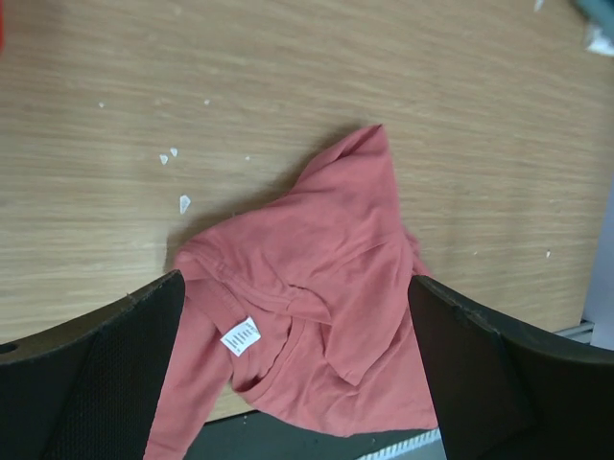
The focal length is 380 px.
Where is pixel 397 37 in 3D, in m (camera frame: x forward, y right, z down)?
(0.402, 0.097, -0.209)

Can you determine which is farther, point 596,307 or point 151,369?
point 596,307

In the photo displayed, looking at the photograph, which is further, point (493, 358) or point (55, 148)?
point (55, 148)

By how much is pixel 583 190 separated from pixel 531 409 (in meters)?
0.728

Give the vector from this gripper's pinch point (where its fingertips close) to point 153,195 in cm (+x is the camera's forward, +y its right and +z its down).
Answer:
(16.7, -12.6, -4.9)

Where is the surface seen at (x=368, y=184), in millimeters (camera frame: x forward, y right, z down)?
(369, 60, -47)

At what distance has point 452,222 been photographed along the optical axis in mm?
499

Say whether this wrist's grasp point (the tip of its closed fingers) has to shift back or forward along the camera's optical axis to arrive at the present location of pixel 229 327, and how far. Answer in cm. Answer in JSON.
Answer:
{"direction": "forward", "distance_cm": 18.7}

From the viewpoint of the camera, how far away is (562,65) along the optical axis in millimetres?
551

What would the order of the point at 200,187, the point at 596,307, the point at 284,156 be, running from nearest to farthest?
the point at 200,187
the point at 284,156
the point at 596,307

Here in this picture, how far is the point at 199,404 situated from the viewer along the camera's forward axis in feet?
1.193

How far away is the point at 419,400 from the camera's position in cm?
52.6

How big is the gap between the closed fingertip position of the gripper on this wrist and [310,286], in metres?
0.218

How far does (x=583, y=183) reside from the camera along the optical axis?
64.1 cm

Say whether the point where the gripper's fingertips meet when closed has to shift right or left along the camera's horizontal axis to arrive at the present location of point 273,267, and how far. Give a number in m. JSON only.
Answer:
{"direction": "left", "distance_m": 0.026}

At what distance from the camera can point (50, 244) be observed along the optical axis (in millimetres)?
287

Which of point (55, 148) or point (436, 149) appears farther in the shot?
point (436, 149)

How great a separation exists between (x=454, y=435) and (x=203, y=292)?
0.255m

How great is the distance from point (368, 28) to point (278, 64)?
111mm

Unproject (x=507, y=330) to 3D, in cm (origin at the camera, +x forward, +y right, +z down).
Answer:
(8.6, 4.6, 2.3)

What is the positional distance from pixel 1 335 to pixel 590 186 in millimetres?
833

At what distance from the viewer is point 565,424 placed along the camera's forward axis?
0.064 metres

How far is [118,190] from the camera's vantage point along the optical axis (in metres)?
0.303

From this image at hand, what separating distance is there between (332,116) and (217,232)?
169 millimetres

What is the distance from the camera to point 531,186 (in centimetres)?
56.8

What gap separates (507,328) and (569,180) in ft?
2.175

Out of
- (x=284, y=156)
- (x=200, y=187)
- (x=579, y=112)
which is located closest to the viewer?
(x=200, y=187)
